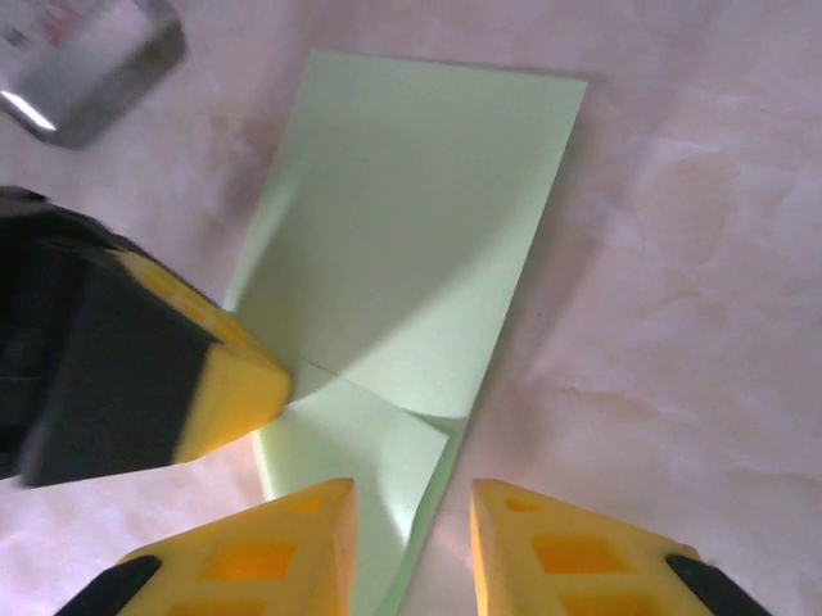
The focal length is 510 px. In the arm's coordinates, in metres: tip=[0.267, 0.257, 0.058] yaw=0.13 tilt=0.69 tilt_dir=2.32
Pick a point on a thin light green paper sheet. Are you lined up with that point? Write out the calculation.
Thin light green paper sheet: at (415, 170)
Where the gripper would land if lowered vertically: (491, 457)
Offset right in the image ≈ -0.021 m
Offset up in the image ≈ 0.084 m
Image right, in the arm's axes = (cos(yaw), sin(yaw)) = (cos(0.13), sin(0.13)) = (0.992, 0.130)
Image up, in the arm's axes = (-sin(yaw), cos(yaw)) = (-0.130, 0.992)
Move = offset right × image right + offset up × image up = -0.021 × (0.992, 0.130) + 0.084 × (-0.130, 0.992) = (-0.032, 0.081) m
New position = tip + move = (0.267, 0.257) + (-0.032, 0.081) = (0.235, 0.338) m
Length of the move = √((-0.032)² + 0.081²) = 0.087 m
Lined up (within 0.02 m)? 0.087 ≥ 0.02, so no
